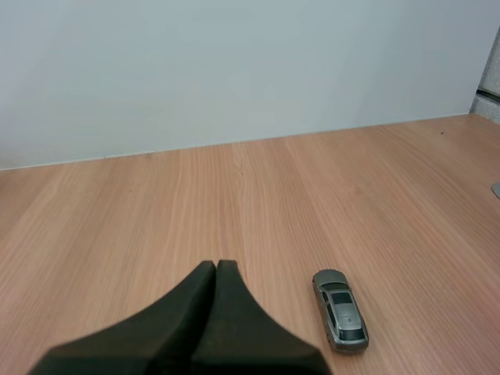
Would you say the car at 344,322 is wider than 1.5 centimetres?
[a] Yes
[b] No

[a] Yes

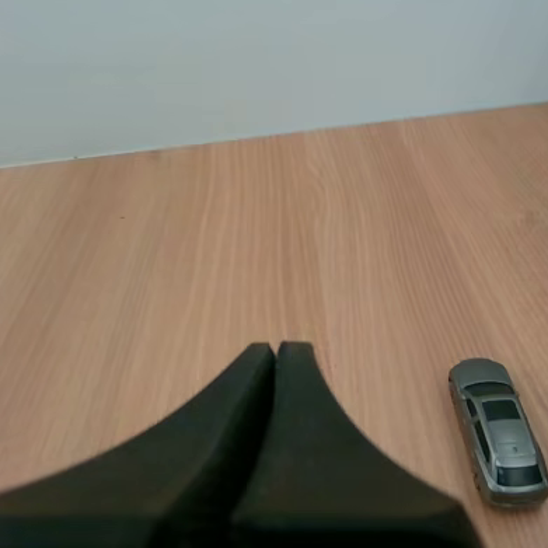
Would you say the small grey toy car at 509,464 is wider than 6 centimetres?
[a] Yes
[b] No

[b] No

